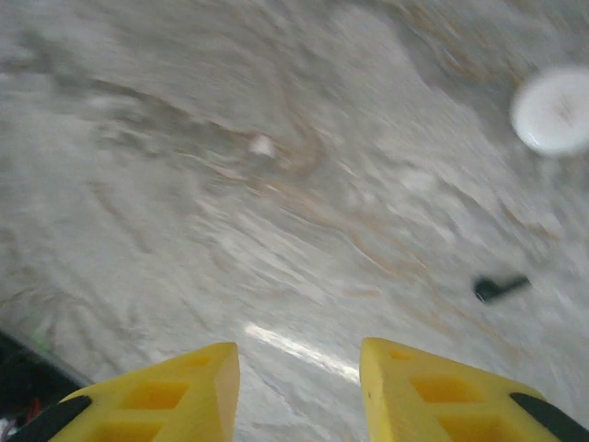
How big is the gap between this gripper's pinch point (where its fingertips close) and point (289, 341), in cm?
21.6

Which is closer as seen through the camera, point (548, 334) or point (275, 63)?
point (548, 334)

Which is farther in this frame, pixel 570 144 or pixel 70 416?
pixel 570 144

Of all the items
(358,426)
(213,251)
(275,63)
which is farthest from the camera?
(213,251)

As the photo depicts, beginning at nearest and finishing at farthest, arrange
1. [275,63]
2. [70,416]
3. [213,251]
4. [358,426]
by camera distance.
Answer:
[70,416]
[358,426]
[275,63]
[213,251]

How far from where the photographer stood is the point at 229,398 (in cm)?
8.4

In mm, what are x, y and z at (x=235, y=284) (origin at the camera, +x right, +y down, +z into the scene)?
(-54, 57, 323)

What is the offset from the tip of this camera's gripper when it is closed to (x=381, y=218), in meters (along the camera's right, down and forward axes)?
(0.063, -0.037, 0.175)

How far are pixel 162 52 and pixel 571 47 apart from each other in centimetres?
34.6

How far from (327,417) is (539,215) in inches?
8.41

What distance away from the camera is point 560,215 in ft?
0.725

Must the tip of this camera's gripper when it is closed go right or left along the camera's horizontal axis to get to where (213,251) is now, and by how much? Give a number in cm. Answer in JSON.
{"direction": "left", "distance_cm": 7.7}

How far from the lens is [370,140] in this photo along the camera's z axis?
0.894 ft

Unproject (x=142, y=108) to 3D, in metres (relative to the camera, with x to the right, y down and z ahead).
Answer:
(-0.162, -0.119, 0.376)

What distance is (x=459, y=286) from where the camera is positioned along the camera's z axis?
245 mm

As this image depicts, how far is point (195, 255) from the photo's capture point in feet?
1.124

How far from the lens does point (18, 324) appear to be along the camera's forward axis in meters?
0.468

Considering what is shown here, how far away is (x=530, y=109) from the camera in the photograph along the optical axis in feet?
0.702

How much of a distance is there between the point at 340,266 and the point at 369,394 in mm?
197

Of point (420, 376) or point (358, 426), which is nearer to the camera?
point (420, 376)

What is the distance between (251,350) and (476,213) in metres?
0.213

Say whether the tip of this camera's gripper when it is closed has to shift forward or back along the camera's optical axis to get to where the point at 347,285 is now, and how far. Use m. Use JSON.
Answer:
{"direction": "forward", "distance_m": 0.185}

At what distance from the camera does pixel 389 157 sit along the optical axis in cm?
26.6

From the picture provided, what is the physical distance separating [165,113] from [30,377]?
358 millimetres

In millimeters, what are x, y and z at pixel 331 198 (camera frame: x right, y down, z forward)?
(29, -18, 285)

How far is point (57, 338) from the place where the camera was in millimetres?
432

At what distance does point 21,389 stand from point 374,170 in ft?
1.562
